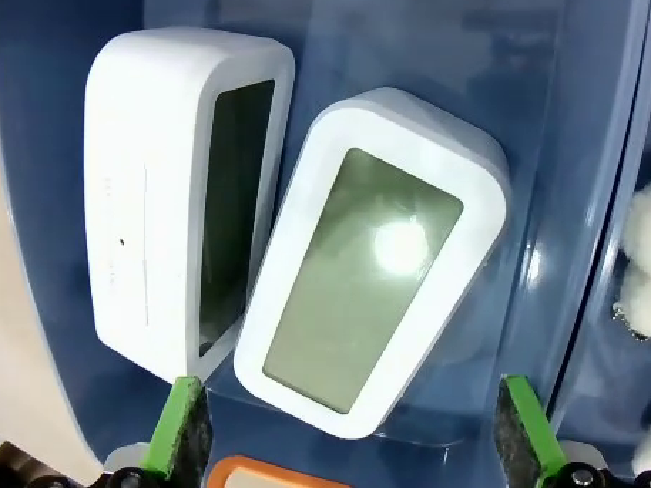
The clock screen measures 0.040 m across.
